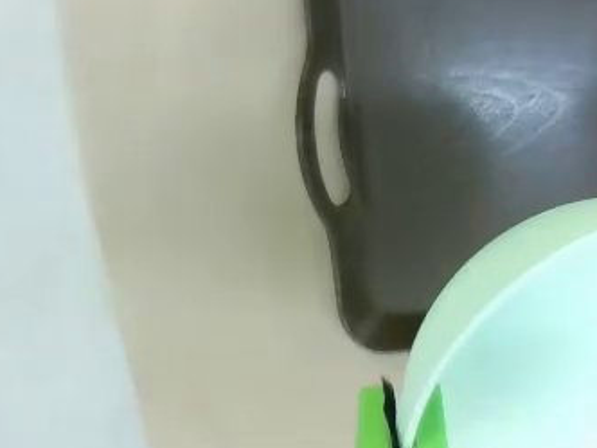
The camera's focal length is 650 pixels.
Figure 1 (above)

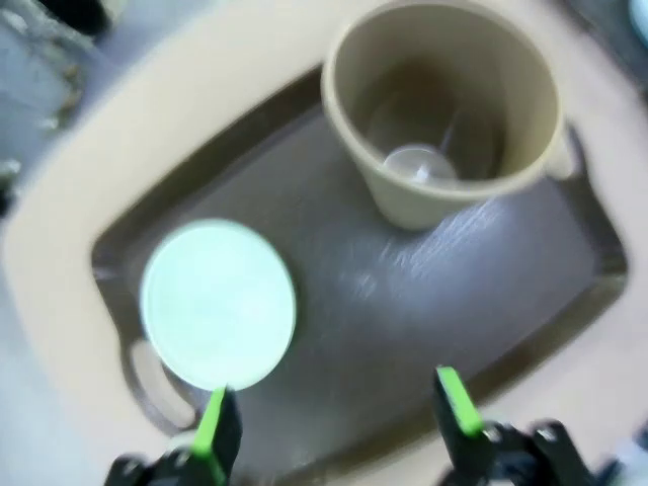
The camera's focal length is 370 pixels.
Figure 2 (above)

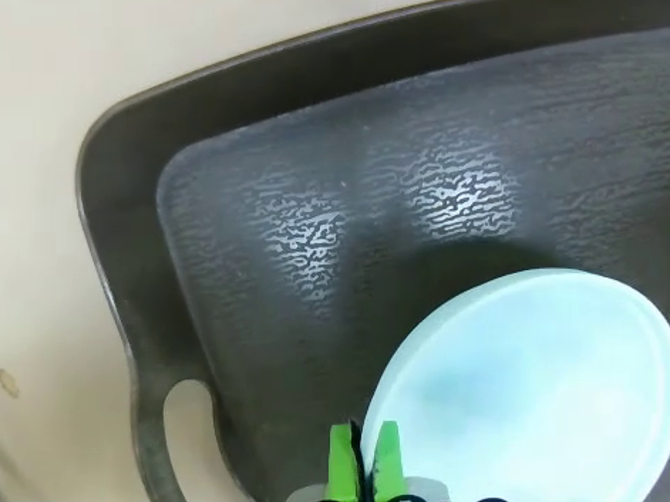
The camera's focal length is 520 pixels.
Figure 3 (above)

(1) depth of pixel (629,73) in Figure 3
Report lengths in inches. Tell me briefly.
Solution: The depth is 6.7 in.
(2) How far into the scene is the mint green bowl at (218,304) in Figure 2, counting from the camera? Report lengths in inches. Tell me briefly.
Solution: Maybe 10.3 in.
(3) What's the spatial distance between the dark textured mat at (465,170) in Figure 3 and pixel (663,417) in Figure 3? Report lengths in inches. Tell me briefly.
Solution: I'd say 5.2 in.
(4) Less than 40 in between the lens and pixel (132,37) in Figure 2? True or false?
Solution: false
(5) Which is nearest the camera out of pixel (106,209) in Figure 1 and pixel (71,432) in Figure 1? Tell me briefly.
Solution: Pixel (106,209) in Figure 1 is in front.
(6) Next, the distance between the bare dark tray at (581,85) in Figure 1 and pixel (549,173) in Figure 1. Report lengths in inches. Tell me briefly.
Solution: About 2.6 in apart.
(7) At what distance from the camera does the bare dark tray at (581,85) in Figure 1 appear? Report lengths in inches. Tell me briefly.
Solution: The bare dark tray at (581,85) in Figure 1 sits about 16.1 in away.
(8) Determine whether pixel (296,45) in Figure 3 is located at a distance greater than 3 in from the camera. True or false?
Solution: true
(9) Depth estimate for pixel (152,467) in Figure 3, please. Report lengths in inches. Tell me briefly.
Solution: 6.7 in from the camera.
